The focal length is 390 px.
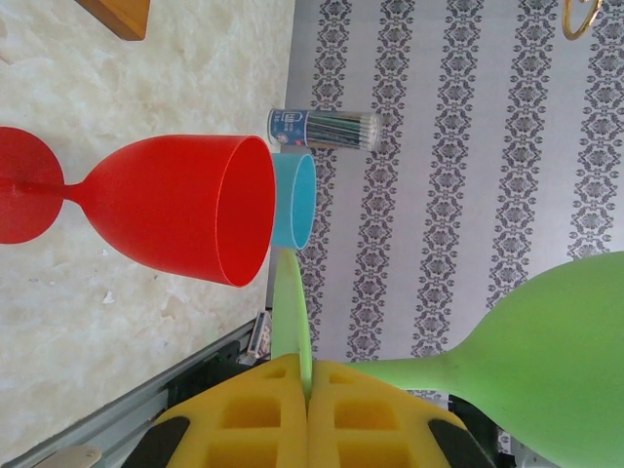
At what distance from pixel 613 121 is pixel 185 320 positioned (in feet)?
2.726

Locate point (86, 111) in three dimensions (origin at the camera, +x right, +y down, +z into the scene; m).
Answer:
(-0.172, -0.098, 0.298)

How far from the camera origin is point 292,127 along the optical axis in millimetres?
688

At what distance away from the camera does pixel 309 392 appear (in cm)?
7.4

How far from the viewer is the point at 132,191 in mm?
185

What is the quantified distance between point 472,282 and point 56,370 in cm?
71.4

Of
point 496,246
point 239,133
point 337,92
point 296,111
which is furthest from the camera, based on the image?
point 337,92

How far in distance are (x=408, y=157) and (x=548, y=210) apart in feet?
0.947

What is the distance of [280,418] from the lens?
0.068m

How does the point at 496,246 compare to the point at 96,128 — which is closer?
the point at 96,128

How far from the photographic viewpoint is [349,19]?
82.6 centimetres

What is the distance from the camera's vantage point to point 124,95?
0.335 m

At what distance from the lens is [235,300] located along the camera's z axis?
636 mm

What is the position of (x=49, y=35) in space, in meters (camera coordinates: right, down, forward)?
(-0.176, -0.138, 0.260)

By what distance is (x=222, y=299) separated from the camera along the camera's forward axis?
58.6 centimetres

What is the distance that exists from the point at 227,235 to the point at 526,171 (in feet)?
2.335

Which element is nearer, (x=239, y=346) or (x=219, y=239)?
(x=219, y=239)
